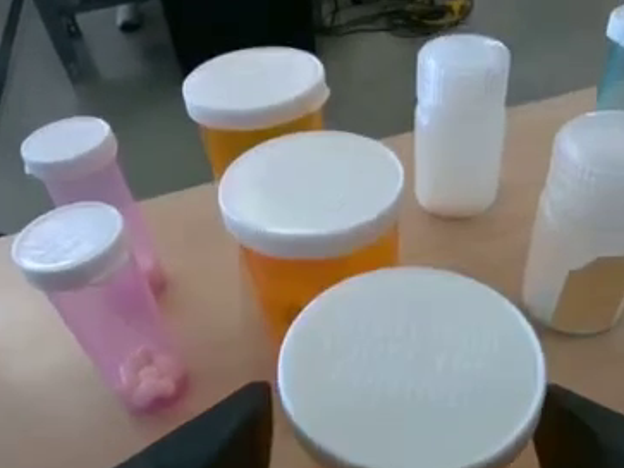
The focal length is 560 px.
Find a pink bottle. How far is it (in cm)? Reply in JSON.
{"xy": [71, 253], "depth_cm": 12.8}
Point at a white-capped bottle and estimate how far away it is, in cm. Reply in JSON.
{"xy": [464, 57], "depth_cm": 18.9}
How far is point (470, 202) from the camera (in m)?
0.22
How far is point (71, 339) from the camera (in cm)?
19.5
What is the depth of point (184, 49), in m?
2.24
